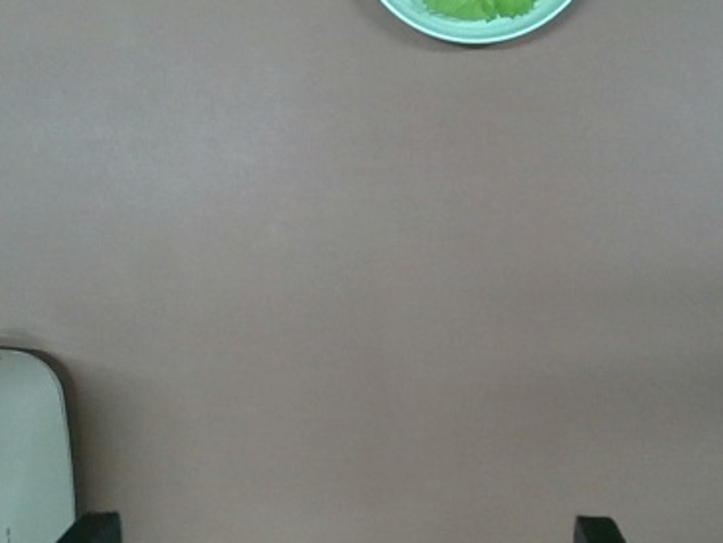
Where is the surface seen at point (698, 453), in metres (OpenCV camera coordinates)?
(0.284, 0.153, 0.630)

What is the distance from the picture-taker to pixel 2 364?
61.3 cm

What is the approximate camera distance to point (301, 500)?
65.9 centimetres

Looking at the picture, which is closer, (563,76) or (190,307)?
(563,76)

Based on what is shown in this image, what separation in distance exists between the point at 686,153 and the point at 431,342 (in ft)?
0.848

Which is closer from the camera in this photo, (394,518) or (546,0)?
(546,0)

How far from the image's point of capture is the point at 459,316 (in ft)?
2.078

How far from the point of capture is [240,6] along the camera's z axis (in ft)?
2.044

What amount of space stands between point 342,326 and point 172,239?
0.522ft

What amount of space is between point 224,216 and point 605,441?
0.370m

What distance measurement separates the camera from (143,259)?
649 millimetres

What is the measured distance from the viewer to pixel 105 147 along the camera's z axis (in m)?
0.642

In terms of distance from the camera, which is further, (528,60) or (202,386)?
(202,386)

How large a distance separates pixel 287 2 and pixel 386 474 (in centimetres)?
39.9

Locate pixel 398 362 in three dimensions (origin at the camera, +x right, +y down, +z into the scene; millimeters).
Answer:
(31, 76, 641)

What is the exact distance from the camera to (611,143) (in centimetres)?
61.1

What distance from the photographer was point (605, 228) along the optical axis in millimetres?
618

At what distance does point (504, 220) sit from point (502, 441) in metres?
0.186

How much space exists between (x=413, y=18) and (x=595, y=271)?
0.822ft

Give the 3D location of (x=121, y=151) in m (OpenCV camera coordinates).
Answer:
(-0.198, -0.100, 0.641)

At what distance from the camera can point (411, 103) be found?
0.620m
